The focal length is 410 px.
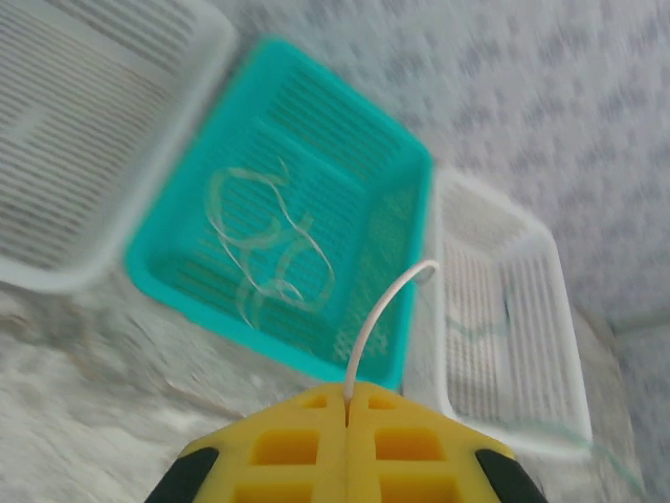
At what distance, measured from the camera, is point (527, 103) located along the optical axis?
0.508 metres

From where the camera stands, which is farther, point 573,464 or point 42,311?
point 573,464

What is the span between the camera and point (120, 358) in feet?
1.173

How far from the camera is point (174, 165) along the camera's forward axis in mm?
341

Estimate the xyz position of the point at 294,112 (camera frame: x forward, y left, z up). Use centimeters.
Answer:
(53.9, 6.0, 18.3)

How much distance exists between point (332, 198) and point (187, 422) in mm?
328

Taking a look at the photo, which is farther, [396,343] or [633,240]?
[633,240]

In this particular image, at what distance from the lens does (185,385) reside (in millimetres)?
379

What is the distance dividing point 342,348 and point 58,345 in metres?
0.266

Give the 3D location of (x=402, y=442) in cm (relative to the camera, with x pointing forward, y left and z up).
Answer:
(7.2, -1.1, -3.3)

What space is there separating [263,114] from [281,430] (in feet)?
1.709

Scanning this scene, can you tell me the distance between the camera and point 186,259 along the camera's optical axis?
0.419 meters

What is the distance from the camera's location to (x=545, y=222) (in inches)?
26.84

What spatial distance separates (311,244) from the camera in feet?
1.693

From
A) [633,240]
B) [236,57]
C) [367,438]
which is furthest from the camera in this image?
[633,240]

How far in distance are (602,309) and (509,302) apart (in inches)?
14.69

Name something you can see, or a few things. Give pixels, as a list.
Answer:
- pale cable [377,312]

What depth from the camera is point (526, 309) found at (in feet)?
2.080
